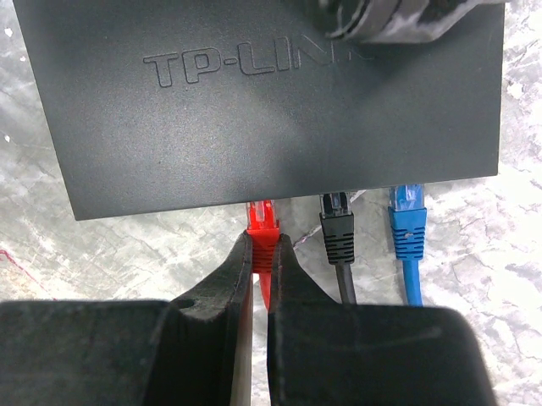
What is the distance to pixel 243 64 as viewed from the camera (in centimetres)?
11.1

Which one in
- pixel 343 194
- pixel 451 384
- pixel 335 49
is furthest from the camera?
pixel 343 194

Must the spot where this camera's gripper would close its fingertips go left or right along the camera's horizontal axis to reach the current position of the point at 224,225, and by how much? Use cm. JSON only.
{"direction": "left", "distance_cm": 1.9}

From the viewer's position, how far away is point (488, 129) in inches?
4.46

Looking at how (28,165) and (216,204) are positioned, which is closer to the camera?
(216,204)

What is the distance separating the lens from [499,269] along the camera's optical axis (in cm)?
15.2

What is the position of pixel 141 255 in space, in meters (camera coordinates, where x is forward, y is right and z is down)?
(0.159, -0.065, 0.026)

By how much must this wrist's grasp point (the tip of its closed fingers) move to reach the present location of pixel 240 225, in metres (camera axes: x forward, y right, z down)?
(0.004, -0.012, -0.007)

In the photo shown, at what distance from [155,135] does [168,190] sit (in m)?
0.02

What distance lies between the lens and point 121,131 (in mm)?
119

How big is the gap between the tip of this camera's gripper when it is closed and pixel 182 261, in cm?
4.2

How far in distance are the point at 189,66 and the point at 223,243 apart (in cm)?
7.8

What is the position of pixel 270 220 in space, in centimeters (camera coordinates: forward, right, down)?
(13.6, -0.3, 0.8)

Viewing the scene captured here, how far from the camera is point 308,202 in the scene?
149 mm

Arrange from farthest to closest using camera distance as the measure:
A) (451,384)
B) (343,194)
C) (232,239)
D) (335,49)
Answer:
(232,239) → (343,194) → (335,49) → (451,384)

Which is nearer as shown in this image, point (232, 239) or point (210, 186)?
point (210, 186)

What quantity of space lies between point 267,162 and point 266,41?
4.0 cm

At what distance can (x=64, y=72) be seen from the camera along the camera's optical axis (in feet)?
0.37

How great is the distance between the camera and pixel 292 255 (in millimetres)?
114

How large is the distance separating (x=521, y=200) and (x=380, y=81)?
8.9 centimetres

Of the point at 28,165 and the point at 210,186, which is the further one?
the point at 28,165

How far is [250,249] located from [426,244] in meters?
0.08

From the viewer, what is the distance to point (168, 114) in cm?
11.6

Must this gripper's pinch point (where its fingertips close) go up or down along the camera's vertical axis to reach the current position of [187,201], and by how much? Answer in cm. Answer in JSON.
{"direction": "up", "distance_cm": 1.8}

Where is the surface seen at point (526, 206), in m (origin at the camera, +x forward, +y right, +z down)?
(0.144, 0.109, 0.002)

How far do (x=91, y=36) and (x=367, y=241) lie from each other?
0.438 feet

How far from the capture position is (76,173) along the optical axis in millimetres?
124
